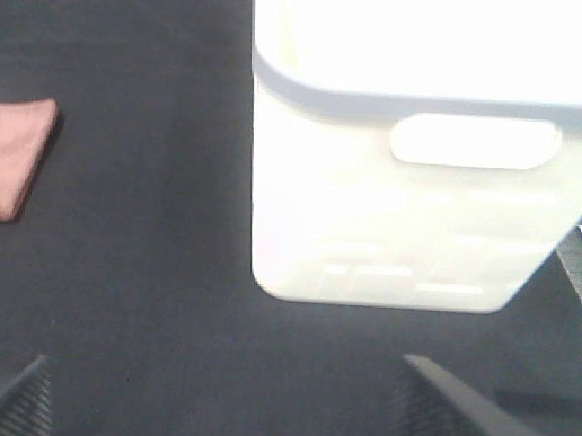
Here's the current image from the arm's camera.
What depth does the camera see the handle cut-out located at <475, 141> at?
12.6 inches
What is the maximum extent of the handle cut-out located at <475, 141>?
3.8 inches
